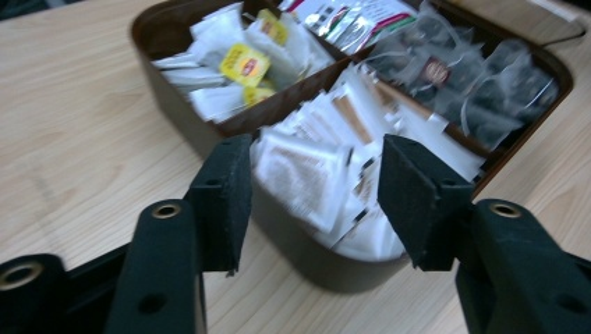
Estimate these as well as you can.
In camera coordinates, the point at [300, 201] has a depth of 17.9 centimeters.
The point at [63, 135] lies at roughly 23.1 centimeters from the camera.
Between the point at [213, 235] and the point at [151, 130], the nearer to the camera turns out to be the point at [213, 235].
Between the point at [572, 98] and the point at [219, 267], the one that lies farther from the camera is the point at [572, 98].
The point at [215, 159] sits 9.1 centimeters from the camera.
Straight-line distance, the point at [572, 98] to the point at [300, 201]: 32.1 centimeters.
